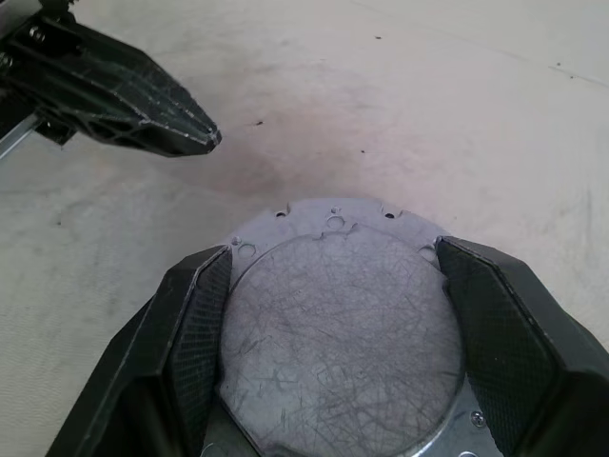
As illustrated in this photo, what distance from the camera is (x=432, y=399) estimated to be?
0.242ft

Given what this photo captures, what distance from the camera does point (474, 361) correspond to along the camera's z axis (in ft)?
0.25

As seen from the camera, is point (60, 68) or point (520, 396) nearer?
point (520, 396)

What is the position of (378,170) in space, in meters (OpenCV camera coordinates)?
(0.025, -0.018, 0.120)

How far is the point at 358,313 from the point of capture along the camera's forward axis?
0.09 m

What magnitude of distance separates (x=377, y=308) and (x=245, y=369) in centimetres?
3.2

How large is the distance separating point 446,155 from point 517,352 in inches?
3.18

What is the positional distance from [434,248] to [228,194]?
0.06 meters

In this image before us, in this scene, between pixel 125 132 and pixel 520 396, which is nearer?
pixel 520 396

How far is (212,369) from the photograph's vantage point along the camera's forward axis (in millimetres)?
77

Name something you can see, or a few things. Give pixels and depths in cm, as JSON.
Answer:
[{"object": "lid", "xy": [343, 323], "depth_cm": 8.4}]

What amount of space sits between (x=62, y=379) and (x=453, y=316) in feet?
0.30

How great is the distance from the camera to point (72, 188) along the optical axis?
0.441 ft

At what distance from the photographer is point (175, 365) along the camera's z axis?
61 millimetres

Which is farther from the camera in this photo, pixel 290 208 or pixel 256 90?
pixel 256 90

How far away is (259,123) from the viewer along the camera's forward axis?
0.16 metres

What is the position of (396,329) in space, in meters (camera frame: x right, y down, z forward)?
(0.021, 0.022, 0.083)

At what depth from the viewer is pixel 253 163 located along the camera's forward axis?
0.436 ft
